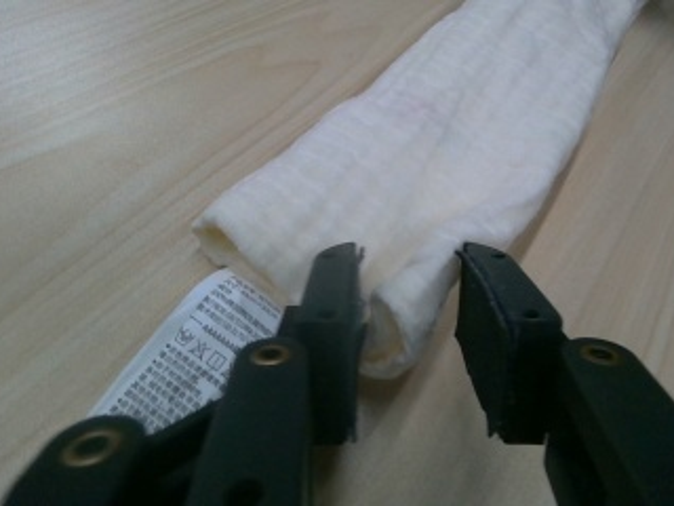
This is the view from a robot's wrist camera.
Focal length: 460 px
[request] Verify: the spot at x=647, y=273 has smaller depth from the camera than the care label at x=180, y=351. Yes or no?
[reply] no
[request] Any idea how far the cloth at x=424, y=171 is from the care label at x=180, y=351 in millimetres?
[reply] 85 mm
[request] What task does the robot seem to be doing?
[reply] It seems to be picking up or handling a folded cloth by its edge.
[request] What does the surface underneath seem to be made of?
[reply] It seems to be made of light wood or a wood-look laminate.
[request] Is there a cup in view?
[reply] No, there is no cup in view.
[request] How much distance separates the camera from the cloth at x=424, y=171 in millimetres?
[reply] 139 mm
